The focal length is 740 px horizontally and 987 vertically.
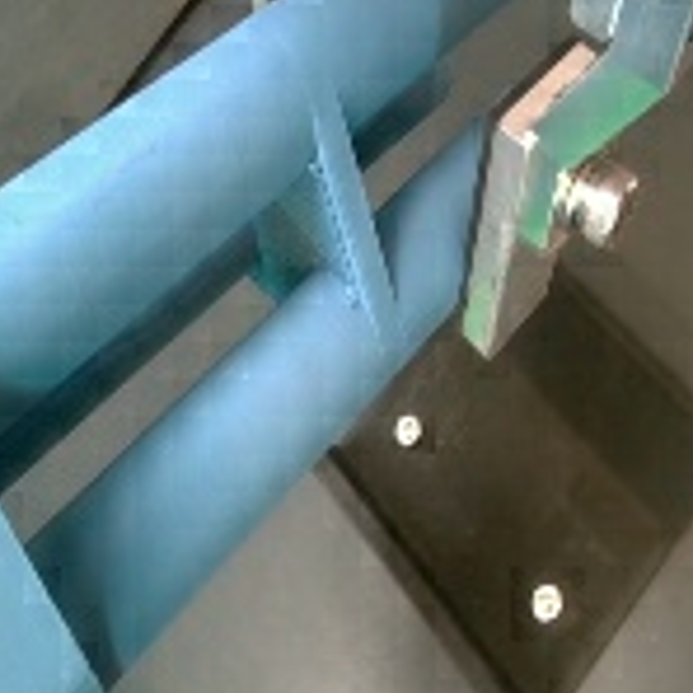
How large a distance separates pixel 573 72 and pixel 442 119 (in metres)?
0.230

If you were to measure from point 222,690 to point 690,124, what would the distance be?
0.274 m

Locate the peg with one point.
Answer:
[208,259]

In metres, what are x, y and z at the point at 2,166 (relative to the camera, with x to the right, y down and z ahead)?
(-0.190, -0.075, 0.402)

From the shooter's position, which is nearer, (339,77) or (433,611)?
(339,77)

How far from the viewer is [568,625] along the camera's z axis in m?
0.276

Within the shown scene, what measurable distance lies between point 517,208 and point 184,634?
0.258 metres

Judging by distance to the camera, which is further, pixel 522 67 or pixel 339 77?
pixel 522 67

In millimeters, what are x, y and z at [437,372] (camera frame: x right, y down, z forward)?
(39, 8, 316)

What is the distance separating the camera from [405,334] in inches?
5.30

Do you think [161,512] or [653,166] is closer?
[161,512]

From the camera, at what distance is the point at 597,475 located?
0.938ft

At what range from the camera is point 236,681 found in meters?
0.319

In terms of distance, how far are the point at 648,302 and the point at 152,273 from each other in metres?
0.250

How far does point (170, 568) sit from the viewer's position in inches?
4.22

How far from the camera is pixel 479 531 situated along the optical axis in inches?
11.60

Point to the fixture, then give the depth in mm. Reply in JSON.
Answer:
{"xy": [550, 540], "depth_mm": 285}

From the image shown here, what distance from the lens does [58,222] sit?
0.094 metres

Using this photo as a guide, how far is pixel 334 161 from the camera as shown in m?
0.120
